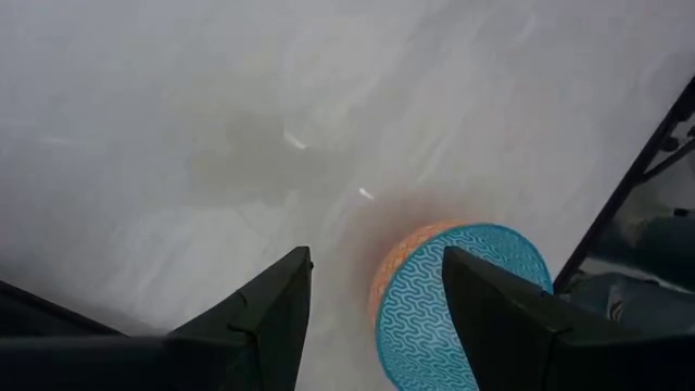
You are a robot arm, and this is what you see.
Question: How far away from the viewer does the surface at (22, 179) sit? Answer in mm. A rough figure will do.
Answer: About 202 mm.

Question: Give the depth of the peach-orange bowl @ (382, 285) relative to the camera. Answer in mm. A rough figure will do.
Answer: I'd estimate 216 mm.

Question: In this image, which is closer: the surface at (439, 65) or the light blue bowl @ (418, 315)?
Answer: The light blue bowl @ (418, 315) is the nearer one.

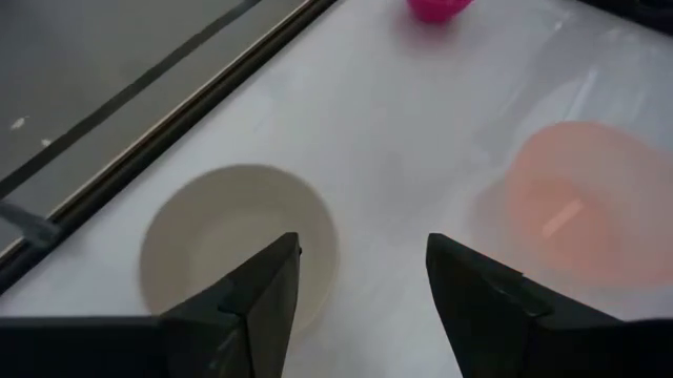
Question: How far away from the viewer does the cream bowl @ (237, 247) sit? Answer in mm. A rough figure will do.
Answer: About 367 mm.

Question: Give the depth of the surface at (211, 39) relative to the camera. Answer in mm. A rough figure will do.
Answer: I'd estimate 1723 mm.

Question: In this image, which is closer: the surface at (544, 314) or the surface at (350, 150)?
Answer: The surface at (544, 314) is the nearer one.

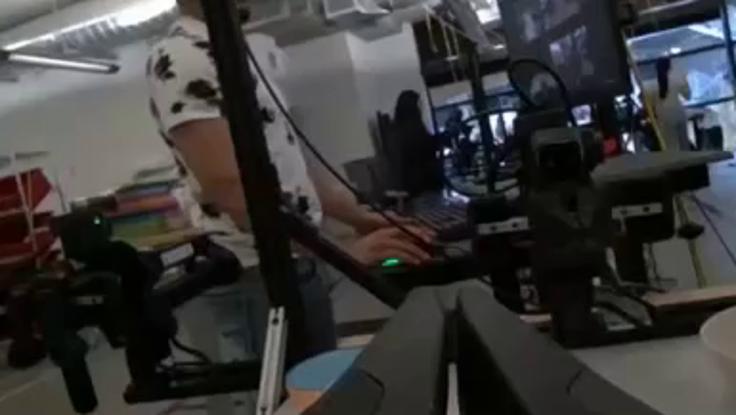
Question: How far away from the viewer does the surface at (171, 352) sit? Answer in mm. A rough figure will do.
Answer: About 944 mm.

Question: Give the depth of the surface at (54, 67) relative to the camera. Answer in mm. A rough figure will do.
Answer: I'd estimate 4357 mm.

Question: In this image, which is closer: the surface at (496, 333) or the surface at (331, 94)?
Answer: The surface at (496, 333) is the nearer one.

